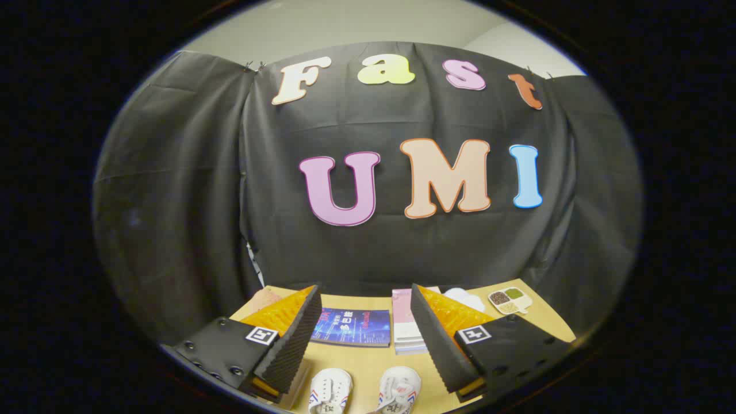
(1) Judging by depth only, is the blue book seen at (352, 328) nearer to the viewer than pixel (225, 210)? Yes or no?
Solution: Yes.
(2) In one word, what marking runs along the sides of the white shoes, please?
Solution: Stripes
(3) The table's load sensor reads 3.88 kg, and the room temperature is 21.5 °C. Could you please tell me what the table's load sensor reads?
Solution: The table's load sensor reads 3.88 kg.
(4) Pixel (225, 210) to the blue book seen at (352, 328), how far?
Solution: 70.2 cm.
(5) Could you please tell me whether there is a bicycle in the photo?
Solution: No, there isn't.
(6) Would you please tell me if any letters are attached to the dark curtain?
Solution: Yes, several colourful letters are attached to the dark curtain.
